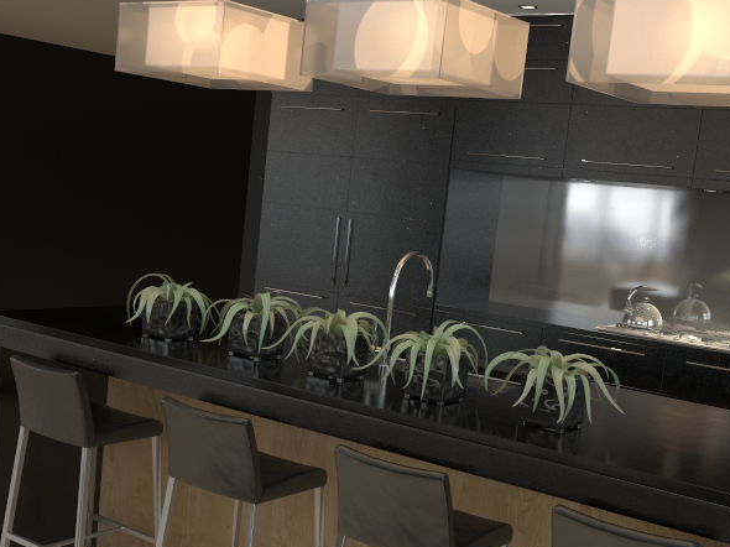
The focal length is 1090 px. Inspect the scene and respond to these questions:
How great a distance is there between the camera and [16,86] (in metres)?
9.92

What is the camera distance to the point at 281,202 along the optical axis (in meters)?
7.31

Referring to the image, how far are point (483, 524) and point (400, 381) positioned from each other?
1.96 feet

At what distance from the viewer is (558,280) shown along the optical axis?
6951 millimetres

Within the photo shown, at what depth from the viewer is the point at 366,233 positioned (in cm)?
693

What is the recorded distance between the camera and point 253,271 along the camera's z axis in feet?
24.5

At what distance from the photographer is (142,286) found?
1156cm

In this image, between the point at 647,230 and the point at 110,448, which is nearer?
the point at 110,448

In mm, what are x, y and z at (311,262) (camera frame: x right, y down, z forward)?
(-356, -67, 7175)

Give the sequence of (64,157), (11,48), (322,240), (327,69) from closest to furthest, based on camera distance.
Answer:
(327,69) → (322,240) → (11,48) → (64,157)

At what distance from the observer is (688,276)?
650 centimetres

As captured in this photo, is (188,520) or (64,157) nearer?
(188,520)

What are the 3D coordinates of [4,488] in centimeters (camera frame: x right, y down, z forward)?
(-144, 86, 424)

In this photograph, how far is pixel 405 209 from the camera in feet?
22.2

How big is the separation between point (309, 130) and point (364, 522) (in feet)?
14.4

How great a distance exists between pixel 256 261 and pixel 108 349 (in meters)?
3.68

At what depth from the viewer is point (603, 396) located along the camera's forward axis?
377 centimetres

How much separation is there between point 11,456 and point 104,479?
0.52 meters

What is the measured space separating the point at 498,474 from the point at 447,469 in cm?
77

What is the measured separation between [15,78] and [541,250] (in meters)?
5.44

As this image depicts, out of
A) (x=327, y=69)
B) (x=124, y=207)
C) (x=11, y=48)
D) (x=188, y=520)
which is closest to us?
(x=327, y=69)

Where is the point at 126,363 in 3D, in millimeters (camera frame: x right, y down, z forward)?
(-829, 312, 3747)

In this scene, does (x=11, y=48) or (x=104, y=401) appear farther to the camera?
(x=11, y=48)
